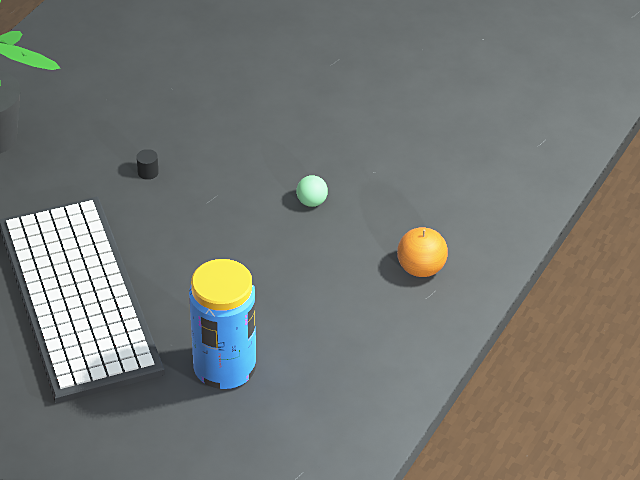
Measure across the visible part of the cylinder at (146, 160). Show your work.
True size ≈ 3.9 cm
Opposite edges: (146, 149), (148, 179)
Size in pixels = √((148 - 146)² + (179 - 149)²) = 30 px
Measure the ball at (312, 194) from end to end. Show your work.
True size ≈ 3.9 cm
Opposite edges: (312, 175), (312, 206)
Size in pixels = 206 - 175 = 31 px
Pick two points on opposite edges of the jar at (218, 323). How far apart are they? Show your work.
True size ≈ 7.2 cm
Opposite edges: (191, 324), (255, 323)
Size in pixels = √((255 - 191)² + (324 - 323)²) = 64 px
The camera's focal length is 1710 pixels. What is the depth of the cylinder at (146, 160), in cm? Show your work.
Distance from the camera = focal length × true size / size in pixels = 1710 × 3.9 / 30 = 222.3 cm
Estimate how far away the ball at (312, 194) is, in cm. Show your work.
Distance from the camera = focal length × true size / size in pixels = 1710 × 3.9 / 31 = 215.1 cm
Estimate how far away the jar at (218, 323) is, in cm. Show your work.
Distance from the camera = focal length × true size / size in pixels = 1710 × 7.2 / 64 = 192.4 cm
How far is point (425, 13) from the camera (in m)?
2.457
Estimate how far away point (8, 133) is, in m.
2.222
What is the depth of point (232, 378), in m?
1.957
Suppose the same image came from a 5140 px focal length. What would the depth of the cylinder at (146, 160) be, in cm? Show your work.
Distance from the camera = focal length × true size / size in pixels = 5140 × 3.9 / 30 = 668.2 cm
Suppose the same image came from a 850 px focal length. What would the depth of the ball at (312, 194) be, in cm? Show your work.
Distance from the camera = focal length × true size / size in pixels = 850 × 3.9 / 31 = 106.9 cm
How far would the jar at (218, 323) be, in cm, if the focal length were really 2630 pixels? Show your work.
Distance from the camera = focal length × true size / size in pixels = 2630 × 7.2 / 64 = 295.9 cm
